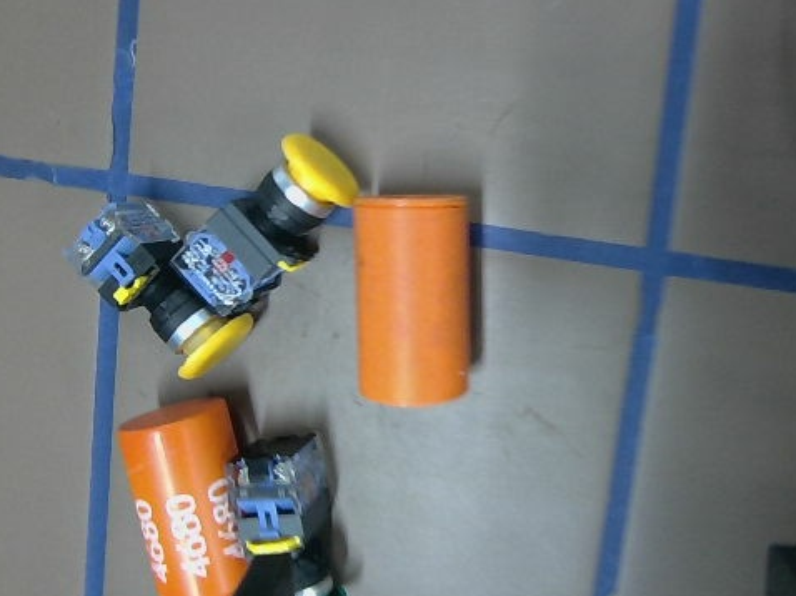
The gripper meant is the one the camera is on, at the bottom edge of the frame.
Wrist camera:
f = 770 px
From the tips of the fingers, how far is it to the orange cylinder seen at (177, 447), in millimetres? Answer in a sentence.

The gap from the gripper tips to the orange cylinder seen at (177, 447) is around 209 millimetres.

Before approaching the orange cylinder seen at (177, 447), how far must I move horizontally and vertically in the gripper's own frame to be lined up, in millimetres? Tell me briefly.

Shift 133 millimetres left and 26 millimetres down.

